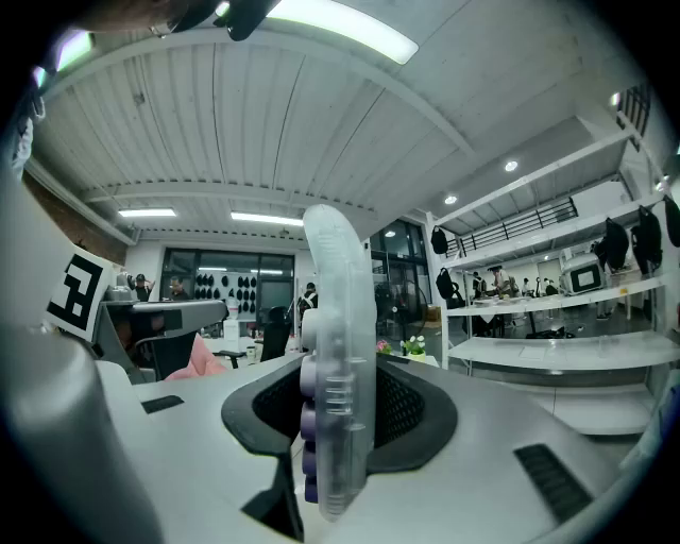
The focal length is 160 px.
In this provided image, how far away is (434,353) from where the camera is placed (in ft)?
7.72

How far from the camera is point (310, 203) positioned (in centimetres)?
242.5

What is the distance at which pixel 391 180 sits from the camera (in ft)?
6.99

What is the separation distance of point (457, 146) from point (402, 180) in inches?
35.42

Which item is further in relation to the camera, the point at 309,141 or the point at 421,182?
the point at 421,182

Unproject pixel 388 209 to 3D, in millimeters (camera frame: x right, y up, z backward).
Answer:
(834, 1149, -2690)

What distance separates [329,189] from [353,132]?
1006 millimetres

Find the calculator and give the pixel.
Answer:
(339, 350)

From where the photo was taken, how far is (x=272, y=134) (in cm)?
132.2

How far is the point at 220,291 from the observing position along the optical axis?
3414 millimetres

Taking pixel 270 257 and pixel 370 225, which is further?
pixel 270 257

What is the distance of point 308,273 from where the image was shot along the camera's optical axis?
164.62 inches

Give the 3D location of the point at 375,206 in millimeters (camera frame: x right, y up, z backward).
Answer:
(632, 1257, -2820)

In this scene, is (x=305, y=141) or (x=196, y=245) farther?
(x=196, y=245)

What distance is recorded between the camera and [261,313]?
372.6cm

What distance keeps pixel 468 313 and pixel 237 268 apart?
179.26 inches

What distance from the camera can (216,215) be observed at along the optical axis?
2640 mm

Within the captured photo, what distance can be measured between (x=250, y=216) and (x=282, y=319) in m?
1.73
